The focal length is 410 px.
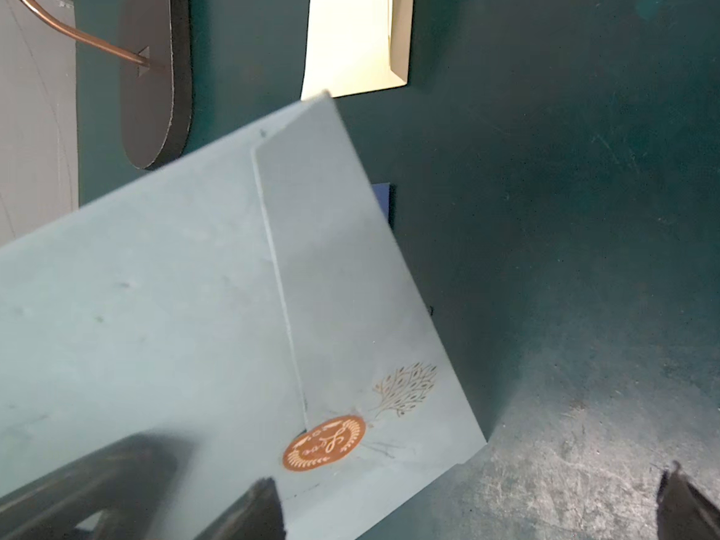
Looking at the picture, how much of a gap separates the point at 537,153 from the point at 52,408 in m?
0.220

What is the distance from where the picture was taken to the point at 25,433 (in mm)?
118

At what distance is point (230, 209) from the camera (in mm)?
102

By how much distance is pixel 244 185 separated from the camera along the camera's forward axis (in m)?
0.100

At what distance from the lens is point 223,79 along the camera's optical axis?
0.451 m

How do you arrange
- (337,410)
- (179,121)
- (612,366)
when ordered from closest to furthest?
(337,410), (612,366), (179,121)

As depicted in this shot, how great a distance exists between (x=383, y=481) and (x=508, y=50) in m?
0.236

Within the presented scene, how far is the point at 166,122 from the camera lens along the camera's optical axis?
482 mm

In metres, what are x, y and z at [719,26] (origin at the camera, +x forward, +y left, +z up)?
(0.159, -0.166, 0.107)

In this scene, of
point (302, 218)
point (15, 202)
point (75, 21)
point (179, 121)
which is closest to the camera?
point (302, 218)

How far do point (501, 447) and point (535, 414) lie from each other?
3.0 centimetres

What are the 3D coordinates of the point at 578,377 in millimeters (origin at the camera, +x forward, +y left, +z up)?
(200, -116, -54)

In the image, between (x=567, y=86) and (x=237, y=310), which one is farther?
(x=567, y=86)

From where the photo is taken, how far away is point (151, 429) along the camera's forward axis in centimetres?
13.0

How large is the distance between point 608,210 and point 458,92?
0.398 ft

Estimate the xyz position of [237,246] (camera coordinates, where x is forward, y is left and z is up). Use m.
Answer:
(0.107, 0.027, 0.005)

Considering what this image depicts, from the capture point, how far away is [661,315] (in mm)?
173

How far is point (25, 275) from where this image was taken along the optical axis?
0.099m

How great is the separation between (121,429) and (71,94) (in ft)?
2.457

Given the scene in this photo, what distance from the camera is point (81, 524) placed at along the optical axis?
0.139 m

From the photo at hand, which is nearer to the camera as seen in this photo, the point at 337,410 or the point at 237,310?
the point at 237,310

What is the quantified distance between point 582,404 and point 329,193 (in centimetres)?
17.5

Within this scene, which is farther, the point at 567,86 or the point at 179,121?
the point at 179,121
